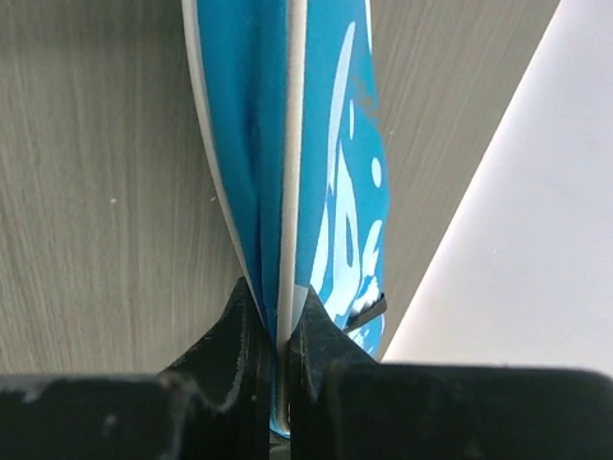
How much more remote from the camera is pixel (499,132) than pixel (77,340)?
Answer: approx. 31.4 centimetres
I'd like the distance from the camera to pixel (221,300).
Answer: approx. 41.4 centimetres
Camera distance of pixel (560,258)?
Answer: approx. 63.9 centimetres
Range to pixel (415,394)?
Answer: approx. 3.4 centimetres
